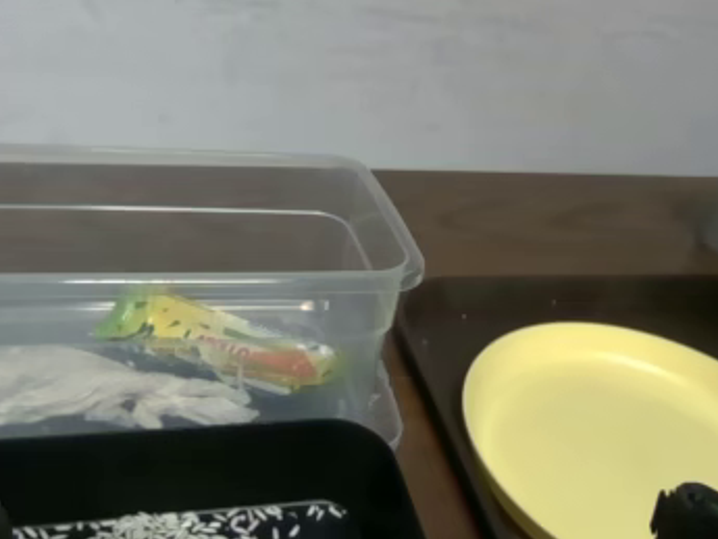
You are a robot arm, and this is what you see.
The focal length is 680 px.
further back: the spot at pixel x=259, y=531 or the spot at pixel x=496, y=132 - The spot at pixel x=496, y=132.
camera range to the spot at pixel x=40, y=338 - 10.0 in.
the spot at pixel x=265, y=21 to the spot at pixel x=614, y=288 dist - 13.3 in.
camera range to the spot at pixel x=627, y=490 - 12.7 in.
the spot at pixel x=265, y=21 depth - 21.5 in.
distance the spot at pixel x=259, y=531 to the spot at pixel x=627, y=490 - 6.9 in.
